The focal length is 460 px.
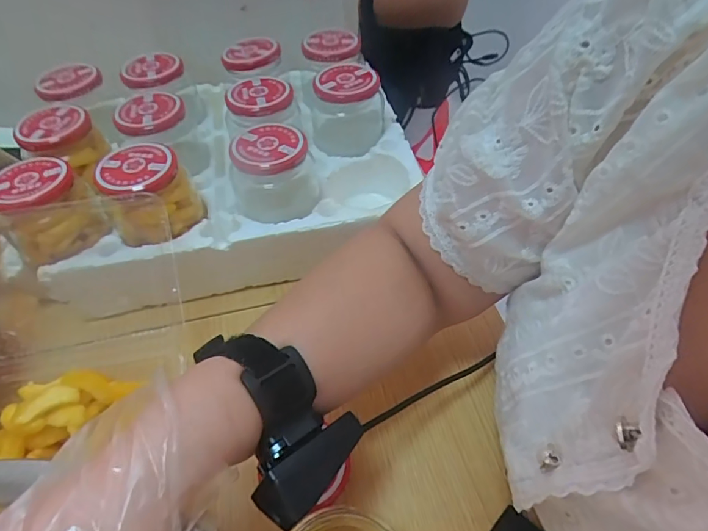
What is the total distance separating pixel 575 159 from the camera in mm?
233

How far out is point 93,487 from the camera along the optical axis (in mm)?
197

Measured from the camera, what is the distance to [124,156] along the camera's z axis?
1.369ft

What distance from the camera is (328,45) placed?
56.2 centimetres

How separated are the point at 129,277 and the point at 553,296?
1.219 feet

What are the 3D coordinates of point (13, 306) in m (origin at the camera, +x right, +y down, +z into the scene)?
(-0.359, 0.043, 0.481)

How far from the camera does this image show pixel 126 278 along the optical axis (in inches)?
17.12

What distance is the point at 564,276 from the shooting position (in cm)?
25.8

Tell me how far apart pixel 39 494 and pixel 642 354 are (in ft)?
0.881

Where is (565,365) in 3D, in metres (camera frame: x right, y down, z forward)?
(0.113, 0.053, 0.244)

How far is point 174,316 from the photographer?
0.461m

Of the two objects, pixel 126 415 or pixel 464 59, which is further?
pixel 464 59

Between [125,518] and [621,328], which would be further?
[621,328]

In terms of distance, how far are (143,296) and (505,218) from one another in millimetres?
360

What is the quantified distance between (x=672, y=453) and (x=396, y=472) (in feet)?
0.725

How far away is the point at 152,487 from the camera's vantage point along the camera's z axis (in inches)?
7.74

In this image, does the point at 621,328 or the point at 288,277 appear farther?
the point at 288,277

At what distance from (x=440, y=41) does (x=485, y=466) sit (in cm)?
85.5

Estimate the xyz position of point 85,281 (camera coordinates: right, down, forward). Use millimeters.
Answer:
(-251, 15, 426)

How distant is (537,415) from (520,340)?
0.162 feet

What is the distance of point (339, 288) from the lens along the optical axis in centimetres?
29.2

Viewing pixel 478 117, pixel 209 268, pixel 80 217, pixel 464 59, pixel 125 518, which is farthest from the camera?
pixel 464 59

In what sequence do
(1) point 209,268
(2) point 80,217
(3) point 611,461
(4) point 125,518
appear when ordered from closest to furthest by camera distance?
(4) point 125,518
(3) point 611,461
(2) point 80,217
(1) point 209,268
